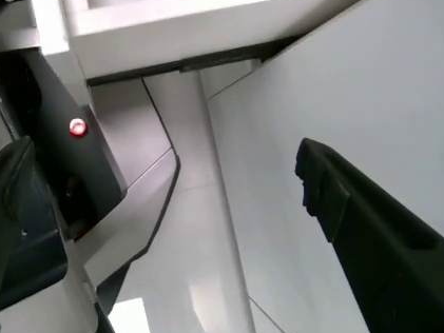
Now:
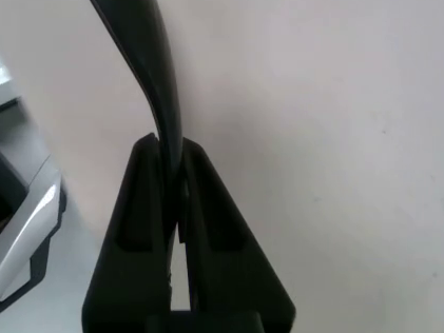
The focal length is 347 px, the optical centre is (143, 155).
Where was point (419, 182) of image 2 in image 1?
out of view
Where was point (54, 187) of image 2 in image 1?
[157, 196]
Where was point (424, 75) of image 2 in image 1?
out of view
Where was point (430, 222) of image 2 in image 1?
out of view
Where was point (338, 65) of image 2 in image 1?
out of view
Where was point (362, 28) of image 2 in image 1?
out of view
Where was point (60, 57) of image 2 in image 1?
out of view
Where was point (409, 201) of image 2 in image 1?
out of view
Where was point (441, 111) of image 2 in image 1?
out of view
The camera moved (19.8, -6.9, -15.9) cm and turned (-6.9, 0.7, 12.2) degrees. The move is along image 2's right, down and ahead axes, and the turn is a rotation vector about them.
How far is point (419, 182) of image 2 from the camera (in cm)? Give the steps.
In image 1: out of view, so can't triangulate
Estimated depth ≈ 13.3 cm
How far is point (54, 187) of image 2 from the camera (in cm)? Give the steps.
In image 1: (157, 196)
Lens distortion: small
With the camera's turn undone = (157, 196) rotated by (6.9, -0.7, -12.2) degrees = (157, 151)
Parallax in x = 157 - 54 = 103 px
Pixels from centre = 157 - 143 = 14 px
Depth = (focal length * move right - pixels from centre * move ahead) / parallax = (347 * 19.8 - 14 * (-15.9)) / 103 = (6870.6 - (-222.6)) / 103 = 7093.2 / 103 = 68.9 cm
